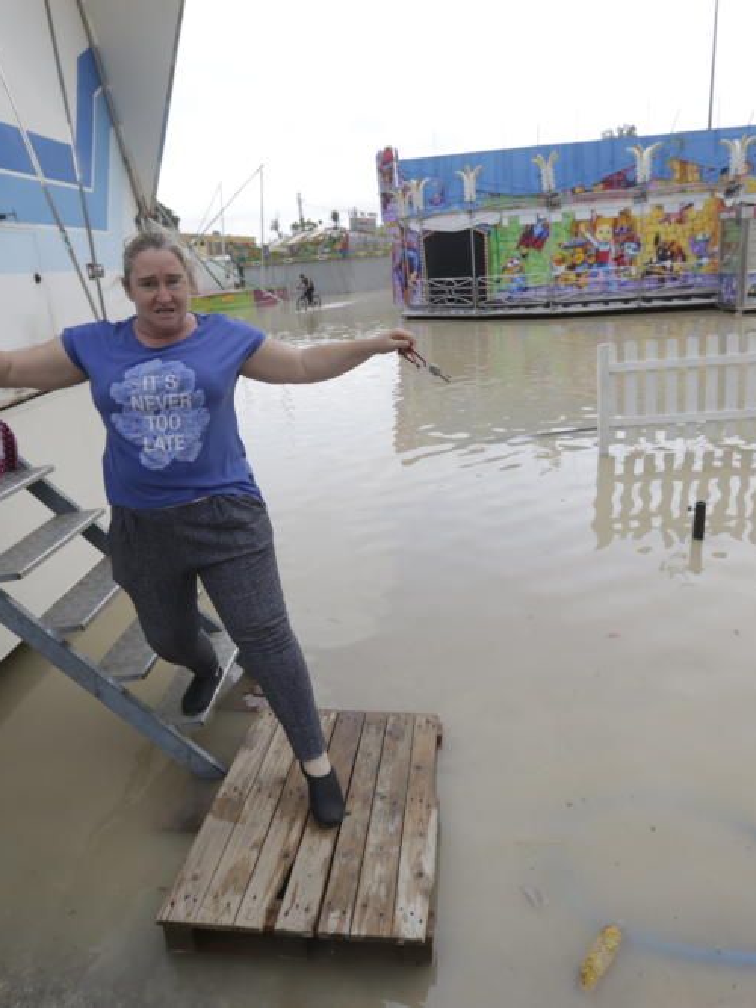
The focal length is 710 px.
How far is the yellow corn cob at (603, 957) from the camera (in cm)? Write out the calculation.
Endpoints: (618, 926), (582, 988)
Actual size ≈ 21.5 cm
Size in pixels = √((618 - 582)² + (988 - 926)²) = 72 px
Distance = focal length × actual size / size in pixels = 710 × 21.5 / 72 = 212.0 cm
